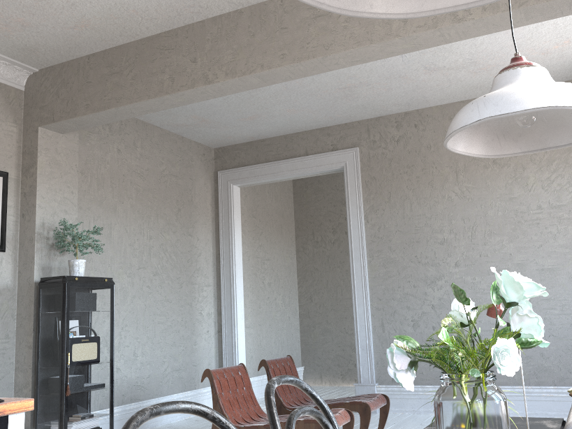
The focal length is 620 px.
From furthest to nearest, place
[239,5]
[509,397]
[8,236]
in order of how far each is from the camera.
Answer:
[509,397] > [8,236] > [239,5]

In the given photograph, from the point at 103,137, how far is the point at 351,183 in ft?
9.23

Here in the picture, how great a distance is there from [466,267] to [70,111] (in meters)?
4.19

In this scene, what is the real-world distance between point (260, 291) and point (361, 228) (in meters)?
2.37

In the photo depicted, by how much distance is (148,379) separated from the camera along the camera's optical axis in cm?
653

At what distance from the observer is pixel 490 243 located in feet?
21.1

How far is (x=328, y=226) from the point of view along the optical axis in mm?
9850

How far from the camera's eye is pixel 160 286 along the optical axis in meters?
6.87

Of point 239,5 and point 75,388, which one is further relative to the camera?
point 75,388

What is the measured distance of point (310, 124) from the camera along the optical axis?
7.33 meters

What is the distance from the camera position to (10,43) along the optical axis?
16.0ft

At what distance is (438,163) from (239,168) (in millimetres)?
2530

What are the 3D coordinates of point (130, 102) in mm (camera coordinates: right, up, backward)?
(-1227, 887, -4872)

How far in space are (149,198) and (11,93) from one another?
1967 millimetres

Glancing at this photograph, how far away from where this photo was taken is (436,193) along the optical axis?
6.76 meters

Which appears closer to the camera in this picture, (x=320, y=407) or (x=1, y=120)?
(x=320, y=407)

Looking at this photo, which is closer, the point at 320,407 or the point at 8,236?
the point at 320,407

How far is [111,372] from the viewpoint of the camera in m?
5.20

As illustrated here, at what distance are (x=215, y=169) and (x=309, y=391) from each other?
6.58 metres

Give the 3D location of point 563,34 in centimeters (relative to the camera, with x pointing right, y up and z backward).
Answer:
(235, 152, -520)

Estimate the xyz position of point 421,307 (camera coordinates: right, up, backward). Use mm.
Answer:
(1457, -1001, -6680)

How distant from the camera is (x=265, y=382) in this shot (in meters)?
8.65

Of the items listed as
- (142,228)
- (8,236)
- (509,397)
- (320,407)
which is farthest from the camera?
(142,228)
